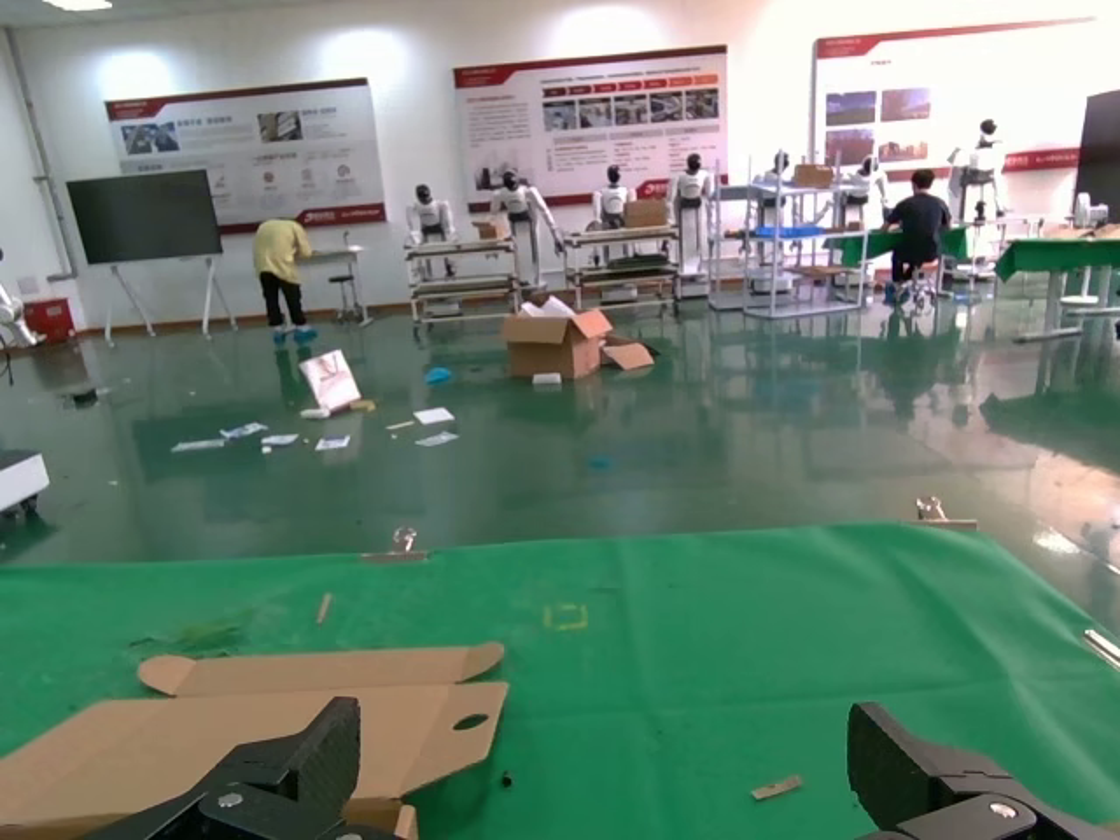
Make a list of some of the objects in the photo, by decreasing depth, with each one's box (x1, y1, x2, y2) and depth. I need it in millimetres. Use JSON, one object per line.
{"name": "white humanoid robot", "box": [490, 172, 564, 287], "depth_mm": 6658}
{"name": "white humanoid robot", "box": [406, 184, 457, 280], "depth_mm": 6601}
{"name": "white humanoid robot", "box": [590, 164, 632, 264], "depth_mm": 6448}
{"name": "white wall poster", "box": [107, 79, 385, 233], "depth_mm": 6367}
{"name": "white wall poster", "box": [455, 46, 728, 206], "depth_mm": 6355}
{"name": "white humanoid robot", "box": [667, 154, 712, 276], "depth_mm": 6334}
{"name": "red box", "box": [24, 299, 75, 343], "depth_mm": 6272}
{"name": "white humanoid robot", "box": [842, 156, 887, 228], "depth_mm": 6027}
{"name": "white humanoid robot", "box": [948, 119, 1008, 222], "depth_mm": 5851}
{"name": "open brown cardboard box", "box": [502, 310, 612, 380], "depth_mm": 4394}
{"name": "white paper bag", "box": [299, 350, 360, 411], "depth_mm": 4093}
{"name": "open brown cardboard box", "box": [0, 642, 508, 840], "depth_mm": 473}

